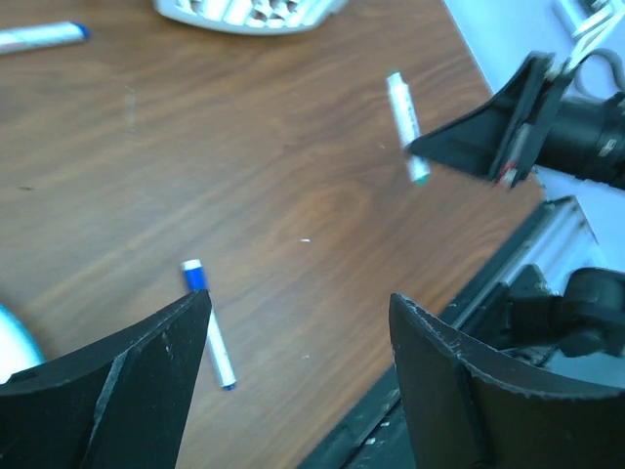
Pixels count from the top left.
**How far across, left or right, is the sharply focused white-barrelled marker pen seen at [400, 100] from the jaws?**
Right 8.6 centimetres.

**How far do I need to slide sideways to line up with the white pen seen at [191, 268]?**
Left 9.5 centimetres.

**Suppose you drive the end effector forward by 40 centimetres. Would you still come up short of the sharply focused white-barrelled marker pen seen at [400, 100]? Return a boolean.**
False

**Advance the TCP 17 centimetres along its approach direction: would it remain short of the white pen seen at [191, 268]? Return a boolean.**
False

